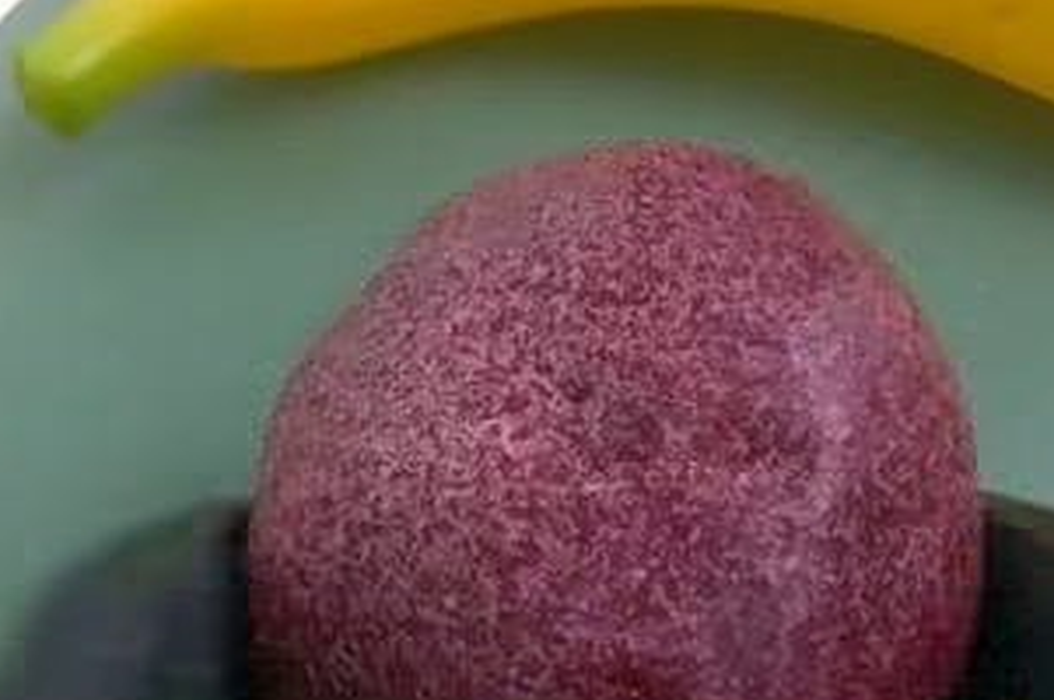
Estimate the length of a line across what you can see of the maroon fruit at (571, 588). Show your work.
Actual size ≈ 4.9 cm
Opposite edges: (250, 588), (978, 588)
Size in the image = 978 − 250 = 728 px
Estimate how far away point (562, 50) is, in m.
0.176
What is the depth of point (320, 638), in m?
0.089
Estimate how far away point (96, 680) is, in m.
0.080
